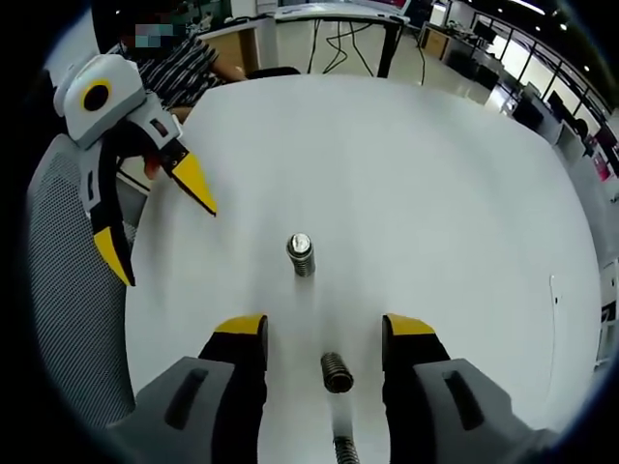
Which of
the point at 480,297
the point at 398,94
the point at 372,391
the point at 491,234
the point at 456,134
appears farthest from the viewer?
the point at 398,94

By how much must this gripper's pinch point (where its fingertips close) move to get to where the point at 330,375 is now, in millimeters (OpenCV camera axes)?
(3, 14, -38)

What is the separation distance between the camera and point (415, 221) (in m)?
0.19

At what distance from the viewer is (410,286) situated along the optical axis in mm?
161

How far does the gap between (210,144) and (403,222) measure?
26.1 cm

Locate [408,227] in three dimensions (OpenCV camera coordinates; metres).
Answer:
(0.089, -0.003, 0.186)

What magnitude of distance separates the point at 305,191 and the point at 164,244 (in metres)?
0.16

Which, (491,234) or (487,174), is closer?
(491,234)

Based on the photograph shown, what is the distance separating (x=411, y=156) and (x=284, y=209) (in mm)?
171

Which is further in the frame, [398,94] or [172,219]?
[398,94]

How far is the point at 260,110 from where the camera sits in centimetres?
26.8

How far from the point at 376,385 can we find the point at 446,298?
3.89 inches

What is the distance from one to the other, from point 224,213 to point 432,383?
20.6 cm

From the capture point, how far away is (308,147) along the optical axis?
0.23m

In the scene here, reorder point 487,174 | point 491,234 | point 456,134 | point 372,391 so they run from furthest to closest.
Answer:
point 456,134 > point 487,174 > point 491,234 > point 372,391

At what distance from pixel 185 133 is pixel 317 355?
350 mm

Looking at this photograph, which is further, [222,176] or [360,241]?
[222,176]

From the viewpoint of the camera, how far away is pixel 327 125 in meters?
0.25

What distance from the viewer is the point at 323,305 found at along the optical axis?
0.15 m

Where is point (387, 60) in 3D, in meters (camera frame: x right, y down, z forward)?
(0.230, -0.558, 0.472)

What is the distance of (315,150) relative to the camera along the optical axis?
22.7 centimetres

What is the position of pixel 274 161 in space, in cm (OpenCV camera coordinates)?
(-4.8, -7.7, 21.9)

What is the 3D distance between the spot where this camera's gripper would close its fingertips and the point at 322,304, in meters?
0.03

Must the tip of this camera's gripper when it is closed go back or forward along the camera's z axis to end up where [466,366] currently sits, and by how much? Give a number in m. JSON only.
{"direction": "back", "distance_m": 0.079}

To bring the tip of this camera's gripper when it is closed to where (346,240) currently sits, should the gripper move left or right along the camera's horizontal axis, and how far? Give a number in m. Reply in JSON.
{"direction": "right", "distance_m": 0.022}

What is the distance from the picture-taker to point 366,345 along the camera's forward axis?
0.460 feet

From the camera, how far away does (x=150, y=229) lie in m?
0.18
